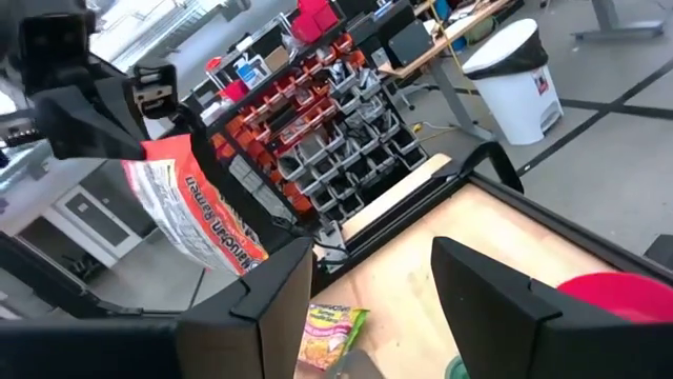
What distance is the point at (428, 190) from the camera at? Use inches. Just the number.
27.8
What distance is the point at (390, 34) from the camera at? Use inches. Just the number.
81.1
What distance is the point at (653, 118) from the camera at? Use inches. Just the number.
64.4
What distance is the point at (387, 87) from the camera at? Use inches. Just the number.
90.3
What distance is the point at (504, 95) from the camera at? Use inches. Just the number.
75.8
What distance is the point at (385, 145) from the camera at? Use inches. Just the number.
89.7
